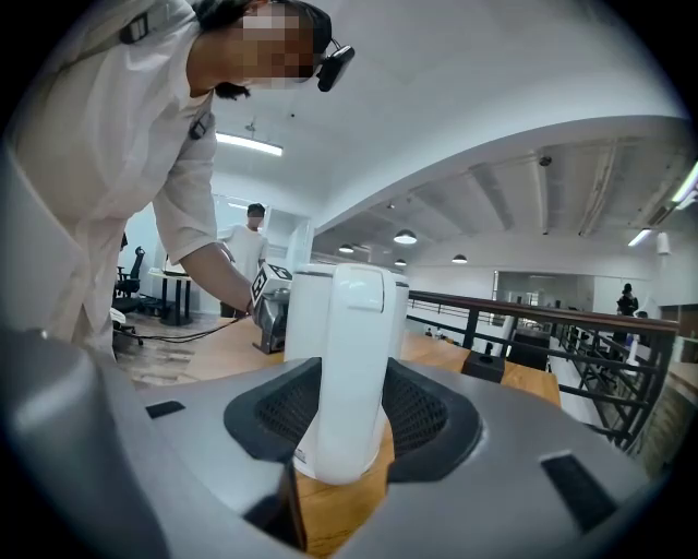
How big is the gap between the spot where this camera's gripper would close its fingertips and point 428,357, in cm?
60.6

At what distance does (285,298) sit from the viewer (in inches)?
11.21

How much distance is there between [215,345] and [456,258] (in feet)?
21.86

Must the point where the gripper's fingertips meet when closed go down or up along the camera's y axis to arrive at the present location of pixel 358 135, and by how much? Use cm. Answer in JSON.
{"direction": "up", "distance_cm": 273.8}

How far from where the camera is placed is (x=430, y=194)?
13.005 feet

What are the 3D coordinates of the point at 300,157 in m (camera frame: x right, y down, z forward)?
(-1.129, -2.790, 3.209)

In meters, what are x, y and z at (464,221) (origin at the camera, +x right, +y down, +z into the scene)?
(3.869, -1.996, 4.813)

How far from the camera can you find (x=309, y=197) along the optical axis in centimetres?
374.6

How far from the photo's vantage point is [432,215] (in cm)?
496.1

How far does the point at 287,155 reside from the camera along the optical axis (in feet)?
10.20

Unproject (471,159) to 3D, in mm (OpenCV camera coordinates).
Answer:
(1049, -1035, 1052)

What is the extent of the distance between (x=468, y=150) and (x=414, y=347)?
60.74 inches

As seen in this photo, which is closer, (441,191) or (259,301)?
(259,301)

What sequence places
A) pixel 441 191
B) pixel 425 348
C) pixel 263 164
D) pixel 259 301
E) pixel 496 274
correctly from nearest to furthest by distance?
pixel 259 301 < pixel 425 348 < pixel 263 164 < pixel 441 191 < pixel 496 274

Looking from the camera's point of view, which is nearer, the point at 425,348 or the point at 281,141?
the point at 425,348

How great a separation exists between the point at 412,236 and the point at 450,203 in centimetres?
190.9

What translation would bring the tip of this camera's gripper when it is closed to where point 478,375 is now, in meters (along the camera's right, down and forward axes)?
(0.375, 0.220, 0.260)

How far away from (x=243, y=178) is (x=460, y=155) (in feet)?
13.17

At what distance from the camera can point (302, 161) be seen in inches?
129.99

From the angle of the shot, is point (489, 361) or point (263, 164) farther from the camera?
point (263, 164)

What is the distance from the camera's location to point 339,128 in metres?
2.40

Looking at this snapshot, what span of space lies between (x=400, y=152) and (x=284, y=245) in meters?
3.22

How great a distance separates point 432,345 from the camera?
2.344 feet

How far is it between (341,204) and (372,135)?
1.29 metres

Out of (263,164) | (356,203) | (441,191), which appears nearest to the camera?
(356,203)

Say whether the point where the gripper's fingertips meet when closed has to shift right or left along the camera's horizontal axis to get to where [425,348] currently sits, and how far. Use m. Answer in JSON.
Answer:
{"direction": "right", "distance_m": 0.342}

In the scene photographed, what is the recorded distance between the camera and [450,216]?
15.633 feet
